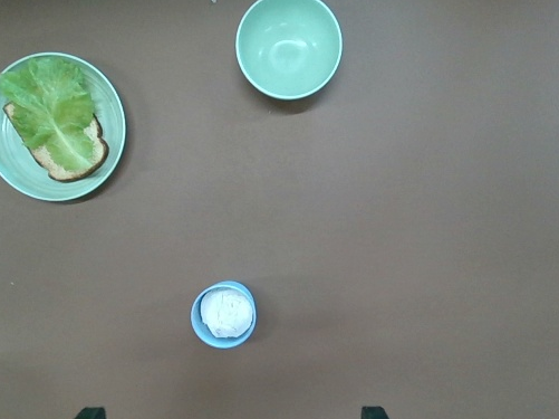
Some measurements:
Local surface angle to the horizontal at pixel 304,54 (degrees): 13
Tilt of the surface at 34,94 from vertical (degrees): 82
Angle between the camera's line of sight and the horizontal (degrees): 89
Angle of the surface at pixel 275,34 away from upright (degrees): 71
